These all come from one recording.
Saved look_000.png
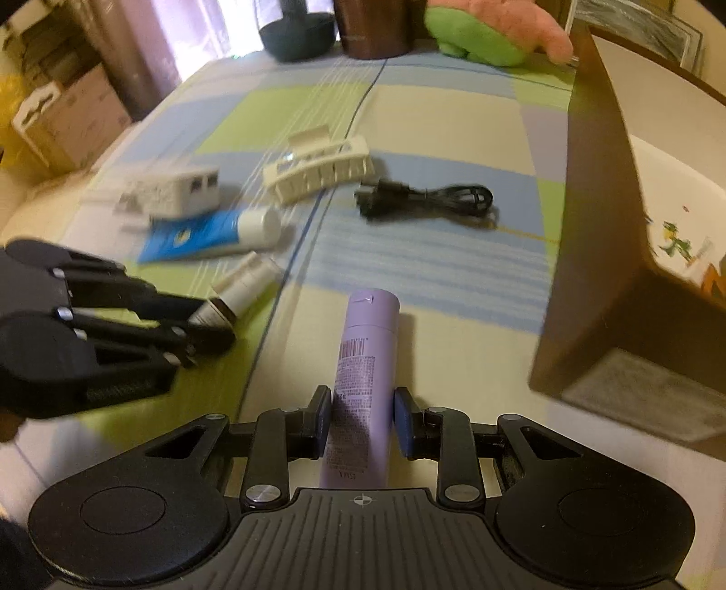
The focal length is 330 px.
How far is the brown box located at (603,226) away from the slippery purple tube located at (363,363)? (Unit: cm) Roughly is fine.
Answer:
11
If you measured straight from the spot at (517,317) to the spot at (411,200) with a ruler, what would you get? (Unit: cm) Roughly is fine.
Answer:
10
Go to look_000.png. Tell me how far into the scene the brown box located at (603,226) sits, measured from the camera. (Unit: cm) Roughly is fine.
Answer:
11
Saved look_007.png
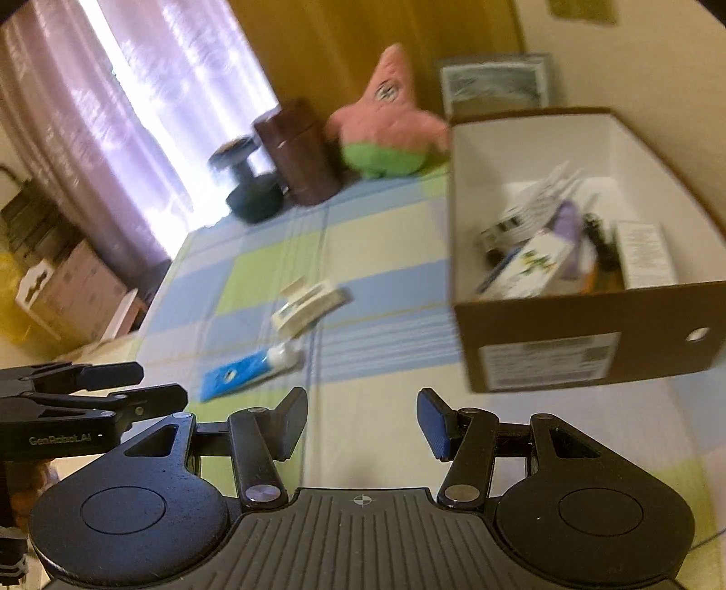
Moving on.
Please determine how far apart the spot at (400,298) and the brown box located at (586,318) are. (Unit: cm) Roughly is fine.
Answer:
23
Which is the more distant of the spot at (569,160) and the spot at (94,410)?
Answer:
spot at (569,160)
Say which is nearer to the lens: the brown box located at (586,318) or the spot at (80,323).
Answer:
brown box located at (586,318)
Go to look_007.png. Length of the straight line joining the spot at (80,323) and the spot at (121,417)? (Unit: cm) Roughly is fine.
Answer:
167
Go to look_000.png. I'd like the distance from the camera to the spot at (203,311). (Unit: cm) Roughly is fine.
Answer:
19
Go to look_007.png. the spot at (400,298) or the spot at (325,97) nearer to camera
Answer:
spot at (400,298)
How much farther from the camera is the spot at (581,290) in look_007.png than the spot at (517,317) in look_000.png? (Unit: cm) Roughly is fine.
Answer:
11
